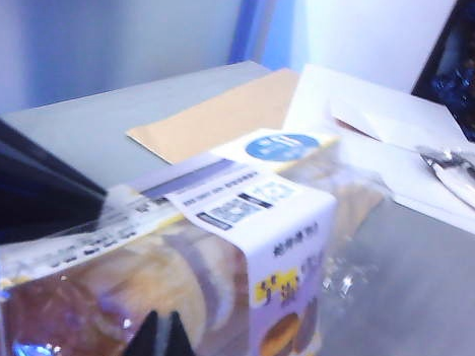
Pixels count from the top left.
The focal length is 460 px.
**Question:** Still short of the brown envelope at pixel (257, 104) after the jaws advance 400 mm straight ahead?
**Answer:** no

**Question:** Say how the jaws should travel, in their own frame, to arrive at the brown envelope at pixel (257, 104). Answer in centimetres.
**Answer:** Using the gripper's own axes, the move from the fingertips to the brown envelope at pixel (257, 104) is 4.5 cm to the right, 9.4 cm down and 27.1 cm forward.

